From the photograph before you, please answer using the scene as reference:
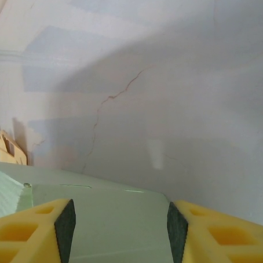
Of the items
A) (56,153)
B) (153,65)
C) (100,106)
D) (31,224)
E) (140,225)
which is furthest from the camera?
(56,153)

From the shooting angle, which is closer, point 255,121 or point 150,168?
point 255,121

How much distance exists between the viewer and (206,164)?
143 mm

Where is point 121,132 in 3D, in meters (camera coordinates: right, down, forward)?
(-0.009, 0.001, 0.202)

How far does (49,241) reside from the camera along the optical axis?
0.06m

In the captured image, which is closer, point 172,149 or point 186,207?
point 186,207

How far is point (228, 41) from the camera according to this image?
0.405ft

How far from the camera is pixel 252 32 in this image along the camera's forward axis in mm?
114

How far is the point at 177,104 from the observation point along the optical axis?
0.15m

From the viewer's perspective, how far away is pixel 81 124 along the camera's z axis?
25.6cm

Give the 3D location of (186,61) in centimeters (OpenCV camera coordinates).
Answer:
(3.5, -4.4, 14.5)

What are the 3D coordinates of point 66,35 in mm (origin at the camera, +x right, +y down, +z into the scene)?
(-77, -113, 262)

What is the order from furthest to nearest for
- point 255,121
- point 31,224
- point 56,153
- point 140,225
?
point 56,153 > point 140,225 > point 255,121 > point 31,224

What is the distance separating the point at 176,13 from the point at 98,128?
5.01 inches

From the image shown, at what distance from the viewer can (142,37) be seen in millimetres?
171

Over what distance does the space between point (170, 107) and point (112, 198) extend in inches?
2.87

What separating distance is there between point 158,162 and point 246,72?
0.08 m

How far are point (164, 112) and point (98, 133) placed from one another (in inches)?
3.55

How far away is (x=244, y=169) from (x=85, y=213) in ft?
0.30

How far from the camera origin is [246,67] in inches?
4.68

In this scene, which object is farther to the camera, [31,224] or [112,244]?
[112,244]

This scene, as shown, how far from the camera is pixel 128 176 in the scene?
0.20m

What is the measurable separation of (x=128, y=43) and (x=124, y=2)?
3.4cm
